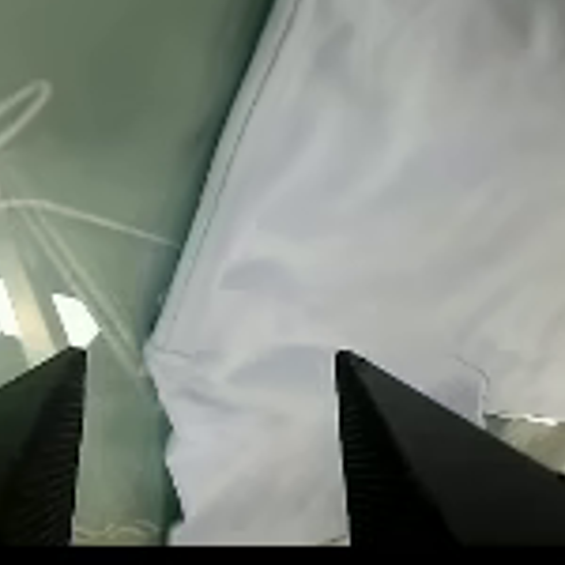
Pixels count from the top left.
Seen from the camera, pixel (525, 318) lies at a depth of 43cm.
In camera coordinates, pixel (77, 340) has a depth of 24cm.
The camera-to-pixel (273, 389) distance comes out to 32cm.
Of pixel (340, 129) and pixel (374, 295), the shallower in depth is pixel (340, 129).
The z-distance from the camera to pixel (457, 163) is 30cm.
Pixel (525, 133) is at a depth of 32cm.
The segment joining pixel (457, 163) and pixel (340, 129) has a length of 6cm.
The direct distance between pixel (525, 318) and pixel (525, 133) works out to 13cm.
